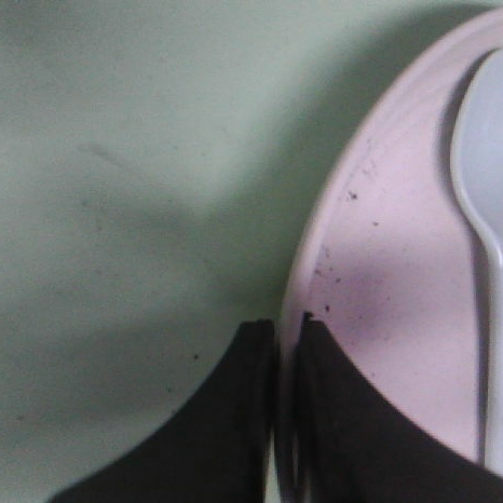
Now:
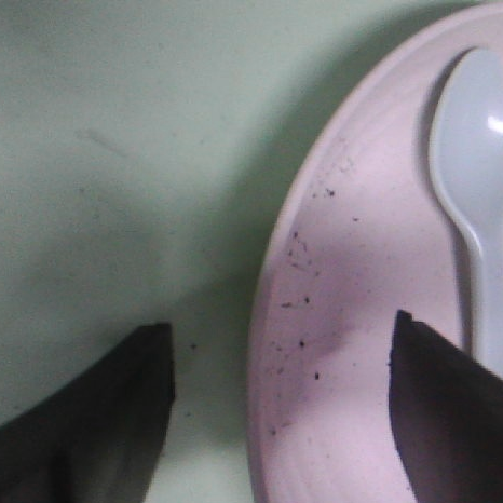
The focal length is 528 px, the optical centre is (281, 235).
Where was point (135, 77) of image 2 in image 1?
[136, 89]
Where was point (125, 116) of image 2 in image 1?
[127, 128]
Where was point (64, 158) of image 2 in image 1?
[66, 171]
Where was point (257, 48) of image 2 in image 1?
[261, 56]
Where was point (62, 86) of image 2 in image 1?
[63, 101]
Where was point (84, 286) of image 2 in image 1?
[87, 297]
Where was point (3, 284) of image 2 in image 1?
[7, 296]
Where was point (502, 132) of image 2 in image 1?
out of view
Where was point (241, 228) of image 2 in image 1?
[244, 238]
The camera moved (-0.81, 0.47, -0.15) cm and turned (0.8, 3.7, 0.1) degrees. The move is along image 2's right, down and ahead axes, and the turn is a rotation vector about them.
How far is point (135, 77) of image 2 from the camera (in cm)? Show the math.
In image 1: (136, 89)
Lens distortion: small
With the camera's turn undone = (136, 89) rotated by (-0.8, -3.7, -0.1) degrees = (99, 94)
Shift in x = 99 − 135 = -36 px
Pixels from centre = 99 − 281 = -182 px
Depth = (focal length × move right − pixels from centre × move ahead) / shift = (528 × (-0.81) − (-182) × (-0.15)) / (-36) = (-427.68 − 27.3) / (-36) = -454.98 / (-36) = 12.6 cm
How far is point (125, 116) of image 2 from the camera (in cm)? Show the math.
In image 1: (127, 128)
Lens distortion: small
With the camera's turn undone = (127, 128) rotated by (-0.8, -3.7, -0.1) degrees = (90, 134)
Shift in x = 90 − 125 = -35 px
Pixels from centre = 90 − 281 = -191 px
Depth = (focal length × move right − pixels from centre × move ahead) / shift = (528 × (-0.81) − (-191) × (-0.15)) / (-35) = (-427.68 − 28.65) / (-35) = -456.33 / (-35) = 13.0 cm
